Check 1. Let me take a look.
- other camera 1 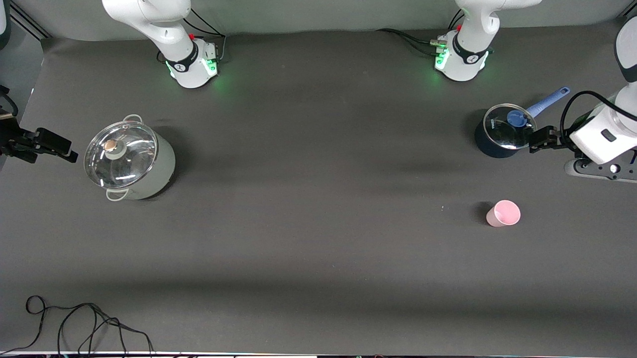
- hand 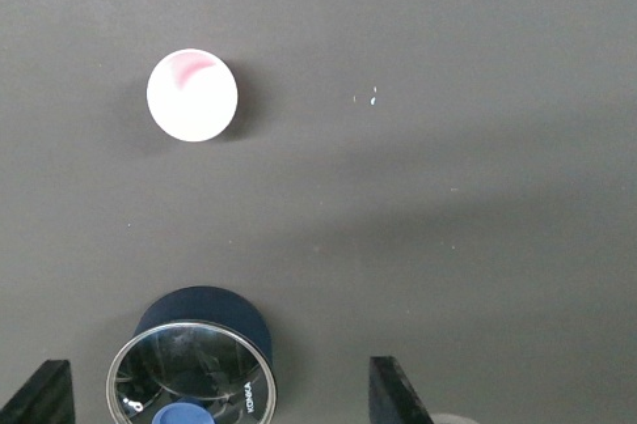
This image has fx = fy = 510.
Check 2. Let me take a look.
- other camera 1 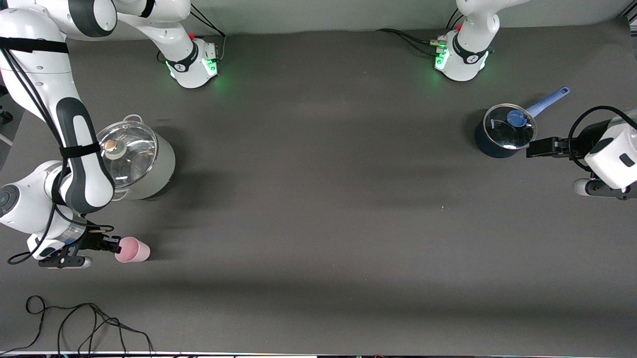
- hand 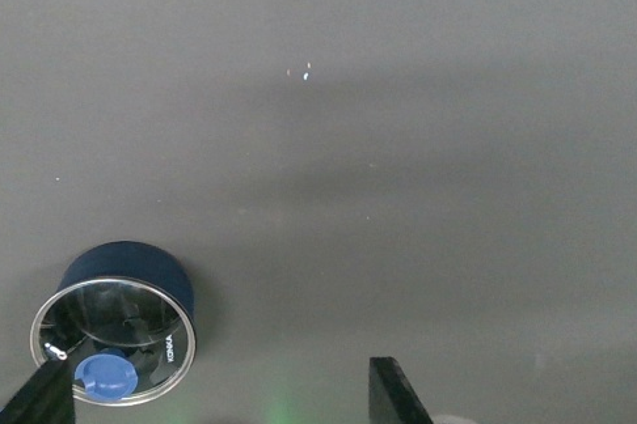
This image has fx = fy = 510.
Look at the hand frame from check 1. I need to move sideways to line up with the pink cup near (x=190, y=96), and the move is 4.8 cm left.
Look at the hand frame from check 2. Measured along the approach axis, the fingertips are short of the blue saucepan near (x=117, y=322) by 36.9 cm.
